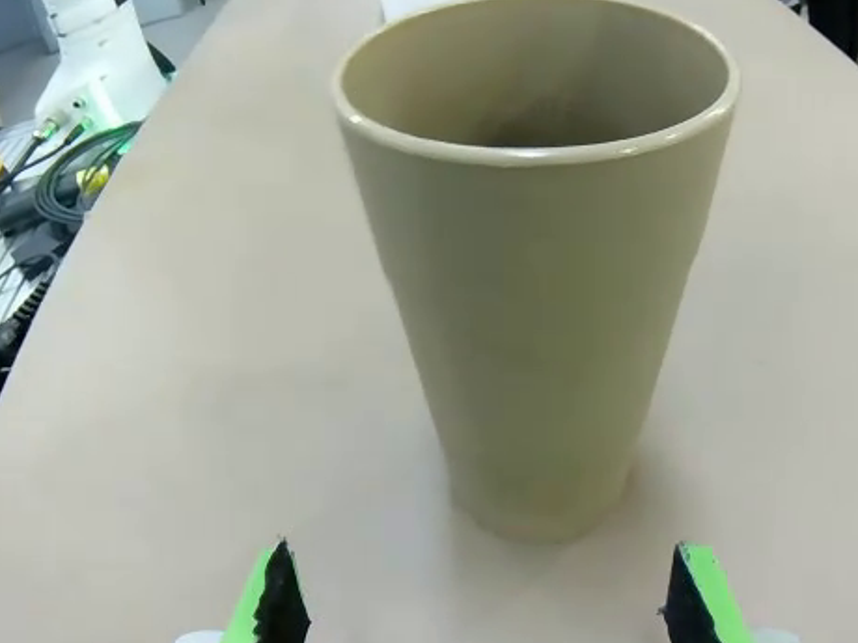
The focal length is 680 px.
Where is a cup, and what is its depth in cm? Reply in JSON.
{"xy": [539, 258], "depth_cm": 12.6}
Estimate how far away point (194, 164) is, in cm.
42.4
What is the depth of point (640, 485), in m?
0.241
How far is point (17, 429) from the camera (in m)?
0.280
